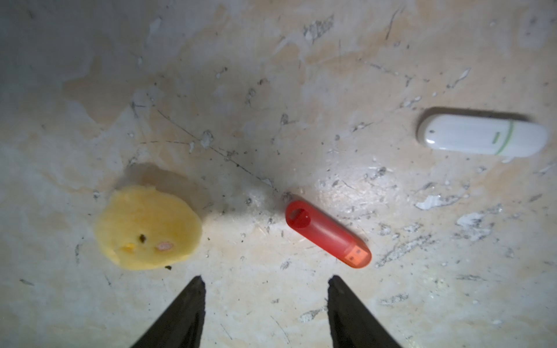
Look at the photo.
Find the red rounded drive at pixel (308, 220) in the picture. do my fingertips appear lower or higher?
lower
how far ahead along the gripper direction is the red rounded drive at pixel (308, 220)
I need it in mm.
approx. 32 mm
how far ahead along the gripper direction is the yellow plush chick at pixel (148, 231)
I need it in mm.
approx. 17 mm
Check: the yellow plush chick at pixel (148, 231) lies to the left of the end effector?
yes
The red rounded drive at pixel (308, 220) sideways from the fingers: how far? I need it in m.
right 0.021 m
